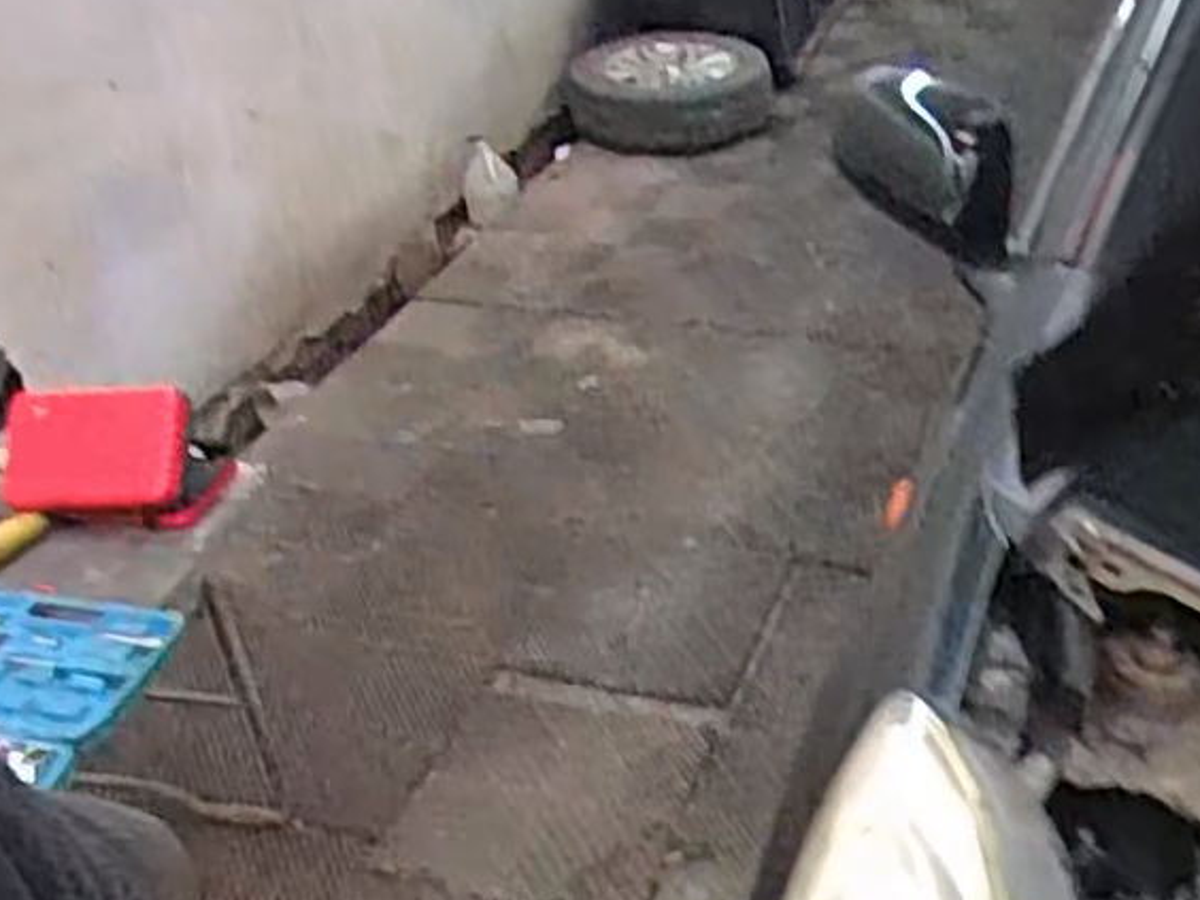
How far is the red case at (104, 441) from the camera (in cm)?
169.0
